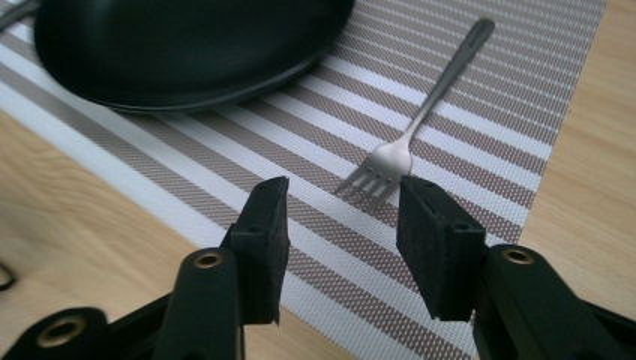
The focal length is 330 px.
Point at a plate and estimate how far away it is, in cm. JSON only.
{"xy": [188, 45], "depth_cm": 22.1}
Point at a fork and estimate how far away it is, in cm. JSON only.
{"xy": [420, 119], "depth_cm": 19.3}
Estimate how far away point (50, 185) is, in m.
0.18
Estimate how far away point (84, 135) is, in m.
0.20
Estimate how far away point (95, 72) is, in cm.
19.7
